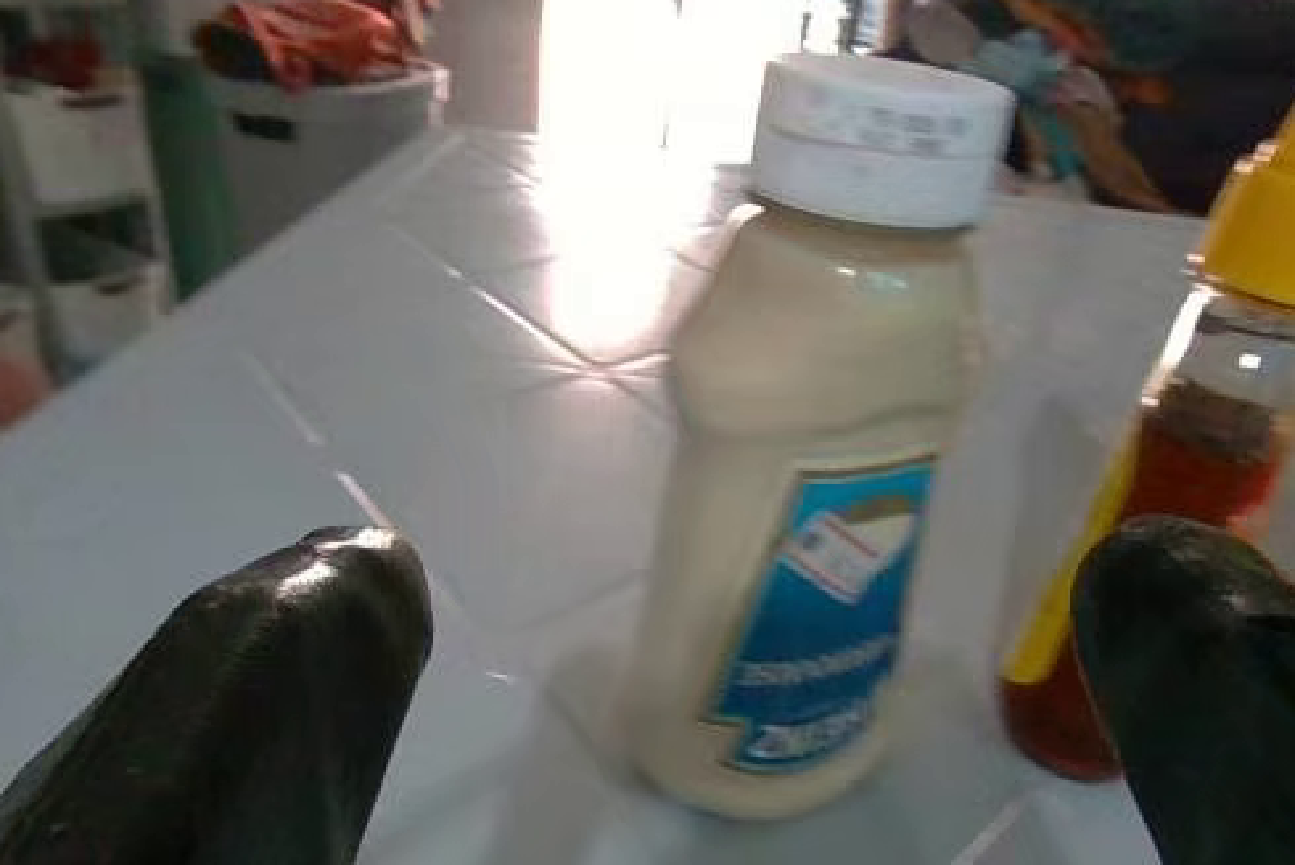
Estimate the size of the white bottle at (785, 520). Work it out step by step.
Physical size ≈ 13.6 cm
Opposite edges: (713, 811), (900, 64)
Size in the image = √((900 - 713)² + (811 - 64)²) = 770 px
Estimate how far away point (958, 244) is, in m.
0.170
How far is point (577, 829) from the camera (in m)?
0.219
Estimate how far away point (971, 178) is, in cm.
16.0
